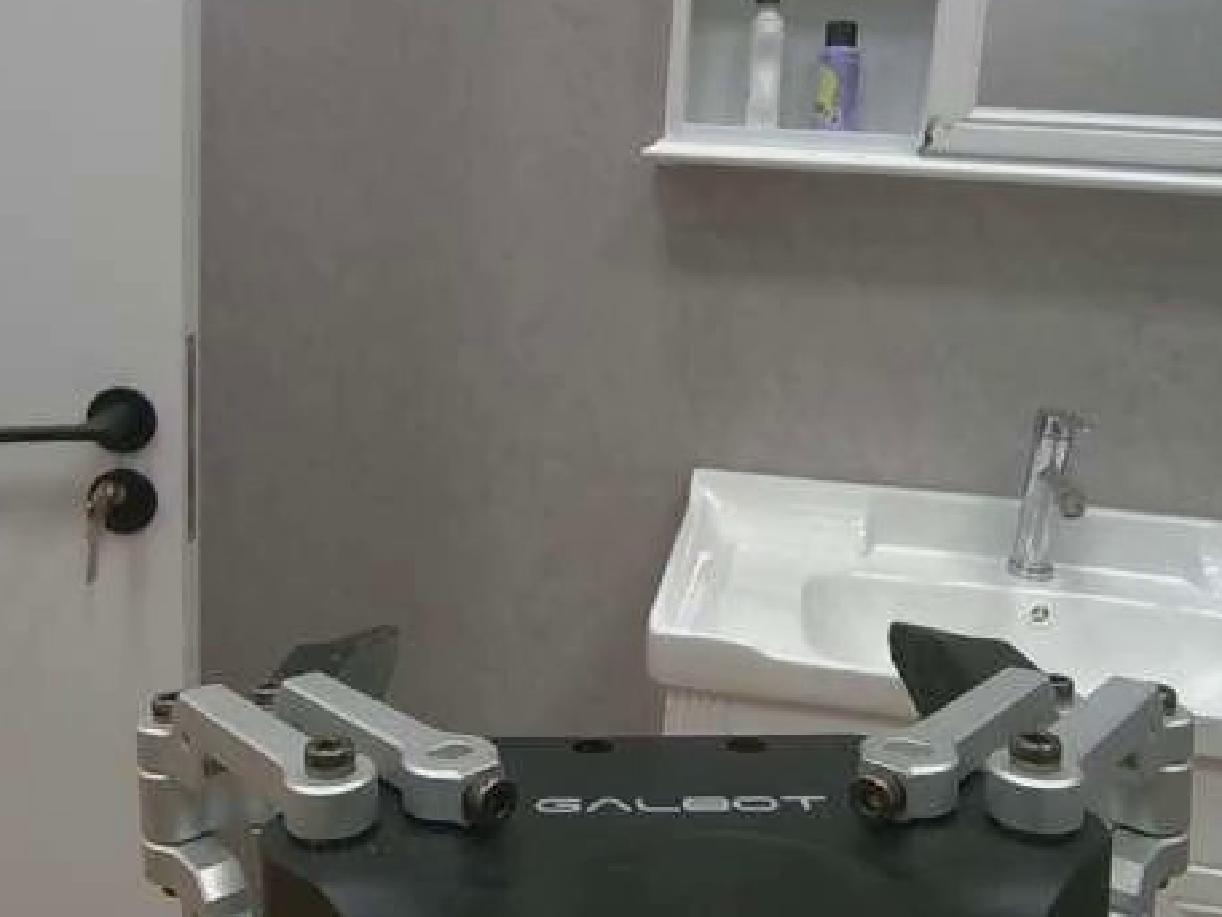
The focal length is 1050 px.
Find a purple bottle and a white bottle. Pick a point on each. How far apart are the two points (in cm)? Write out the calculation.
Purple bottle: at (840, 65), depth ~ 26.8 cm
White bottle: at (767, 25), depth ~ 26.6 cm
Gap in the image plane ~ 2.1 cm
Depth gap = 26.8 - 26.6 = 0.2 cm
Straight-line distance = sqrt(gap in the image plane**2 + depth gap**2) = sqrt(2.1**2 + 0.2**2) = 2.1 cm
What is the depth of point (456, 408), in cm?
30.1
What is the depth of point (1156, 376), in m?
0.27
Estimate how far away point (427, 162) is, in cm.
29.2
